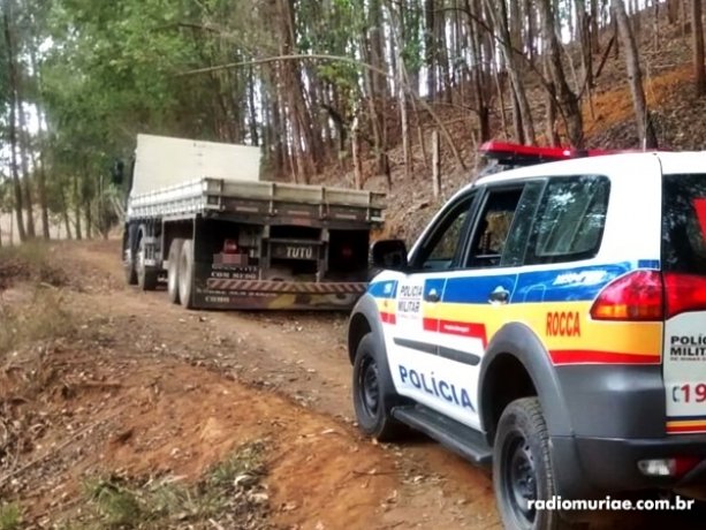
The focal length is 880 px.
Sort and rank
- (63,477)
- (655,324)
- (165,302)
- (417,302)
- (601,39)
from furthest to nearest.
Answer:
(601,39), (165,302), (63,477), (417,302), (655,324)

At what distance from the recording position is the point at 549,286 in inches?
147

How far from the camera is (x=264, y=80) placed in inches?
1088

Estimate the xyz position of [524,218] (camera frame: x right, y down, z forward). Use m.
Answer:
(0.83, -0.23, 4.27)

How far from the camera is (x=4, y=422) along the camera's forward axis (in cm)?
860

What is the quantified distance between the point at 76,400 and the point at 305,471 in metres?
3.63

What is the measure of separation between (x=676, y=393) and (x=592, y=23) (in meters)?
19.8

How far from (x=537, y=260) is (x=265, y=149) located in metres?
28.4

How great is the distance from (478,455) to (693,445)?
4.25 feet

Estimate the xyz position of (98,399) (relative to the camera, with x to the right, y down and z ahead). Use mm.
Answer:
(-2416, 1274, 8358)

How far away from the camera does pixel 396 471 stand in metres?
5.63

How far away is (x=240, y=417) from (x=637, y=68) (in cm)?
527

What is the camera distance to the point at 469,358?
4.49 metres

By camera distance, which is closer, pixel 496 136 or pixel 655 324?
pixel 655 324

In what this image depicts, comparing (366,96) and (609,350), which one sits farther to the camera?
(366,96)

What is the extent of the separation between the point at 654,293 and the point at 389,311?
2.71m

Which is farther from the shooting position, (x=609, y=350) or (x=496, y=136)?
(x=496, y=136)

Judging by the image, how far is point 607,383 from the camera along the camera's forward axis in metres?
3.35

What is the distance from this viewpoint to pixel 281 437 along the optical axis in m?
6.36

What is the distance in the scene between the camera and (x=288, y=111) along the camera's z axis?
25639 mm

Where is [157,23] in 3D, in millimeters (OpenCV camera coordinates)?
(-5023, -6190, 22590)

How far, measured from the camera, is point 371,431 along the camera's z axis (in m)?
6.31

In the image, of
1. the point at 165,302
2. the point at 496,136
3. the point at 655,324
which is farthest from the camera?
the point at 496,136
